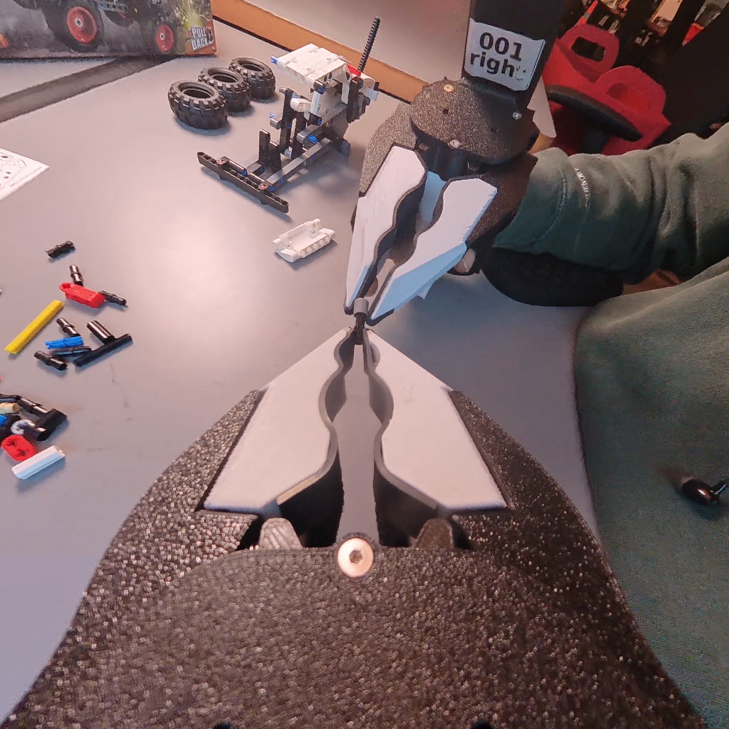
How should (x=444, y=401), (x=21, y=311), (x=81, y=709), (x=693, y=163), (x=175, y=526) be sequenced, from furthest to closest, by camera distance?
(x=693, y=163)
(x=21, y=311)
(x=444, y=401)
(x=175, y=526)
(x=81, y=709)

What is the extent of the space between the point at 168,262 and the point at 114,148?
155 mm

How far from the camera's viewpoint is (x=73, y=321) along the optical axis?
19.2cm

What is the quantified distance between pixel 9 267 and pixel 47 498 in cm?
16.0

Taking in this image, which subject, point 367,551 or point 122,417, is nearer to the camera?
point 367,551

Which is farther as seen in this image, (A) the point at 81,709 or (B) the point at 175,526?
(B) the point at 175,526

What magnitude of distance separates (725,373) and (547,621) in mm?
239

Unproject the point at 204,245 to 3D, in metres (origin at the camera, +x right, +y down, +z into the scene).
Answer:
(-0.131, -0.097, 0.250)

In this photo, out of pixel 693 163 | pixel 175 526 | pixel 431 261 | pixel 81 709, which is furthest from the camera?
pixel 693 163

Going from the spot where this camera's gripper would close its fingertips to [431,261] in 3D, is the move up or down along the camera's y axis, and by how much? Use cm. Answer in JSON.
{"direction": "up", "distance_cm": 3.8}

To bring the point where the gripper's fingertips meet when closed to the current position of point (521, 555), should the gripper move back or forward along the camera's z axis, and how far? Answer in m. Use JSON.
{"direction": "back", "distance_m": 0.096}

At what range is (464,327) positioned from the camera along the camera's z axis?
276 millimetres

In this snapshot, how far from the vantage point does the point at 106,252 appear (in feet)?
0.732

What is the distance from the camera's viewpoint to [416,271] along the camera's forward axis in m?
0.155

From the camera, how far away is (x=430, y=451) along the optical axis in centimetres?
7.7

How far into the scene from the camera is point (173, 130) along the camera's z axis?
0.319m

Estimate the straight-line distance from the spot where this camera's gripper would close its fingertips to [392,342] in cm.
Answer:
9.7

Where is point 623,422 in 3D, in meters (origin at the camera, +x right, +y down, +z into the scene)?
(0.186, 0.042, 0.220)

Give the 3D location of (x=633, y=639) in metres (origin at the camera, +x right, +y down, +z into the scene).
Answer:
(0.041, 0.042, 0.047)

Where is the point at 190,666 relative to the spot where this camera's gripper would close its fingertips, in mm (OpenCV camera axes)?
(-23, 55, -112)

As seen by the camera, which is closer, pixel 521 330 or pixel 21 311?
pixel 21 311

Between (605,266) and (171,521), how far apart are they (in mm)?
444

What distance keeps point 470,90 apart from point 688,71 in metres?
1.177

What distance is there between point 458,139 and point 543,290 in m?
0.194

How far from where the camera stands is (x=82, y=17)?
32.3cm

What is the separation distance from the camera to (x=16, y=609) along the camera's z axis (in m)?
0.124

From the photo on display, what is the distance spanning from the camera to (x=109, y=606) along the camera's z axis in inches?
1.94
